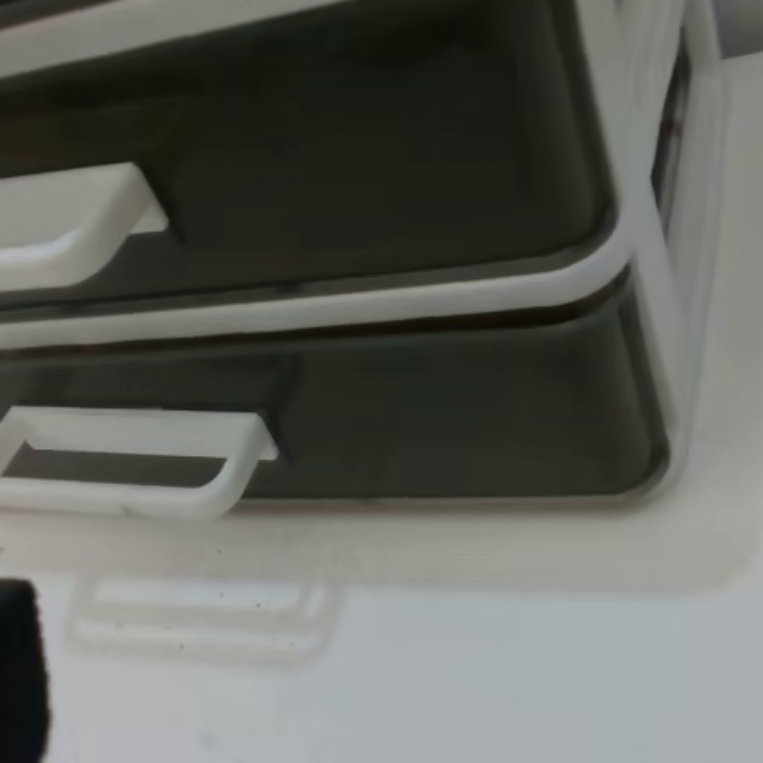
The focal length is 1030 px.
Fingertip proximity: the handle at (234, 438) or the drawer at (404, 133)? drawer
